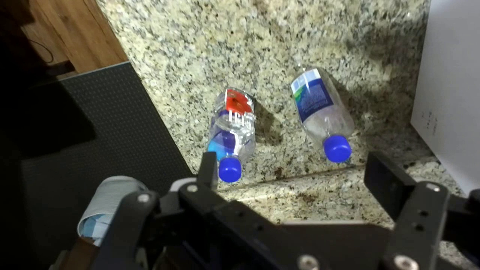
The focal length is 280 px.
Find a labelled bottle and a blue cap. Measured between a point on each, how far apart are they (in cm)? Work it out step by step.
Labelled bottle: pixel (325, 117), depth ≈ 35.3 cm
Blue cap: pixel (337, 148), depth ≈ 32.9 cm
Gap in the image plane ≈ 4.0 cm
Depth gap = 35.3 − 32.9 = 2.4 cm
Straight-line distance = √(gap in the image plane² + depth gap²) = √(4.0² + 2.4²) = 4.7 cm
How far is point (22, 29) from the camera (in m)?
1.256
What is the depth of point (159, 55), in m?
0.443
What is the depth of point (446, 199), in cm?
10.8
